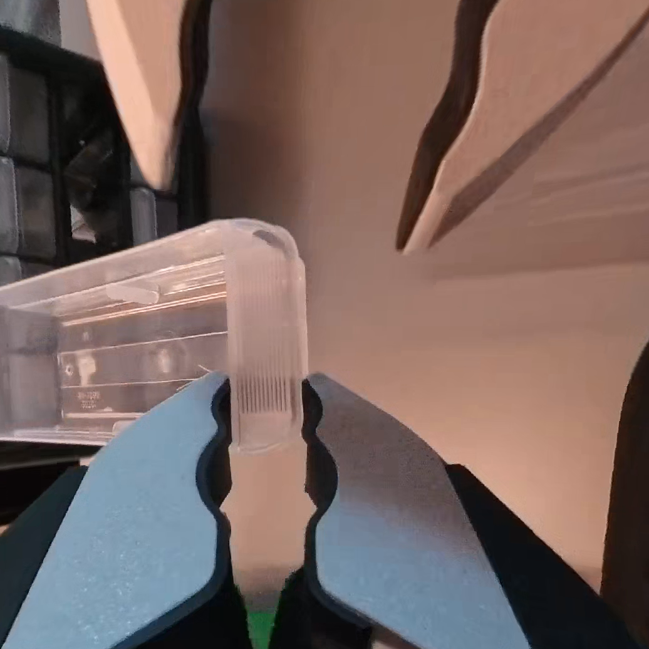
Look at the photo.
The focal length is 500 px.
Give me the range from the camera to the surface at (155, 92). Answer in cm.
9.3
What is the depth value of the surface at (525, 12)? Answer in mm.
88
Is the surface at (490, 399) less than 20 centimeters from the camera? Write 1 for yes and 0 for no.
0
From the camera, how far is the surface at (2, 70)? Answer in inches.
12.5
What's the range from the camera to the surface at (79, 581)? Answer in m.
0.063
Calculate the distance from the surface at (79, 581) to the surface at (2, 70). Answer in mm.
353
